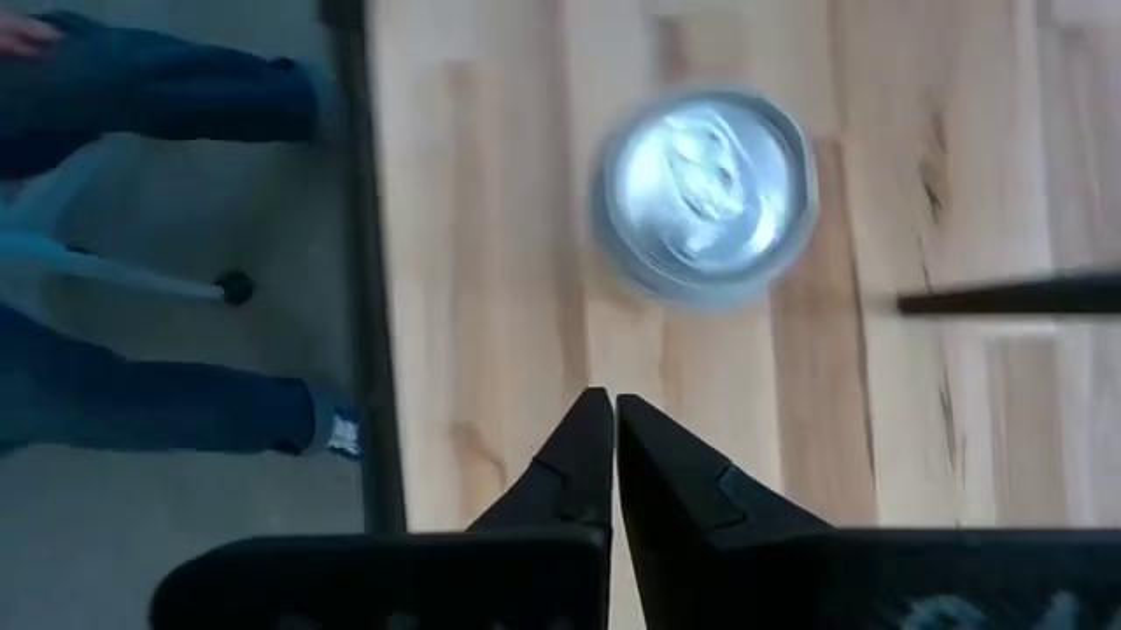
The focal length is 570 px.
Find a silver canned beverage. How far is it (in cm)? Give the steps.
Location: (706, 177)
Edge pixels: (631, 120), (782, 271)
Size in pixels = sqrt((782 - 631)^2 + (271 - 120)^2) = 214 px
Actual size ≈ 5.9 cm
Depth = focal length * actual size / size in pixels = 570 * 5.9 / 214 = 15.7 cm
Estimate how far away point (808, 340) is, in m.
0.268
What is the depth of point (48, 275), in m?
1.119
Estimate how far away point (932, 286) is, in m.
0.266
